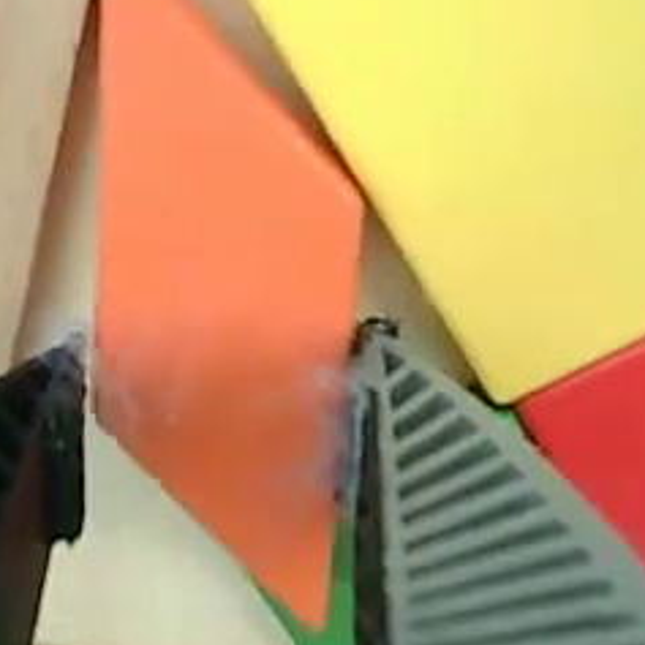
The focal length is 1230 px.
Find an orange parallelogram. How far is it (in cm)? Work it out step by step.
Pixel: (229, 229)
Opposite edges: (97, 283), (358, 285)
Size in pixels = √((358 - 97)² + (285 - 283)²) = 261 px
Actual size ≈ 2.6 cm
Distance = focal length · actual size / size in pixels = 1230 · 2.6 / 261 = 12.3 cm
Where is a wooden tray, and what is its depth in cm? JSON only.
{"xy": [4, 63], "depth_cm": 11.4}
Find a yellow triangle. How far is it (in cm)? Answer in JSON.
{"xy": [600, 145], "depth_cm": 11.7}
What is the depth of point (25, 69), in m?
0.114
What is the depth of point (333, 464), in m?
0.125
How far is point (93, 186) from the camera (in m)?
0.125
